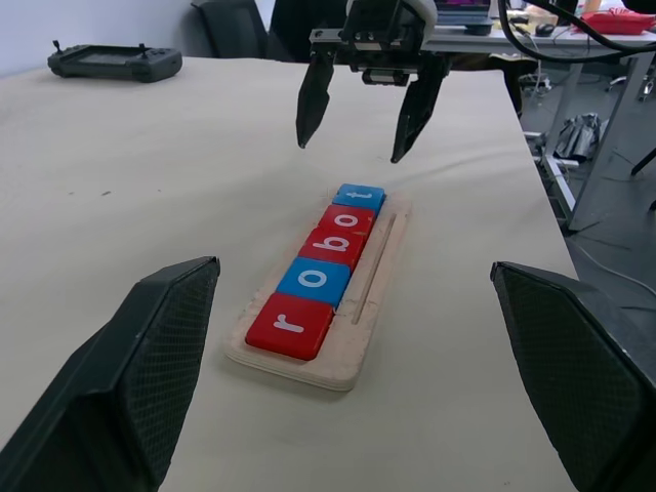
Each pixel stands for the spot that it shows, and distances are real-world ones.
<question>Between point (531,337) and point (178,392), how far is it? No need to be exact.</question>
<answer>Looks like 3 inches.</answer>
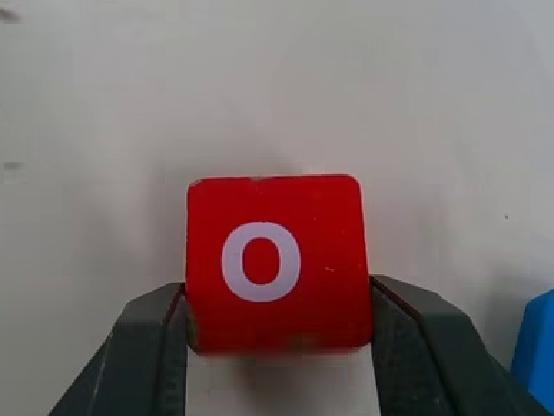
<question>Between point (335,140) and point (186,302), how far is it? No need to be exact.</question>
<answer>Looks like 2 inches.</answer>
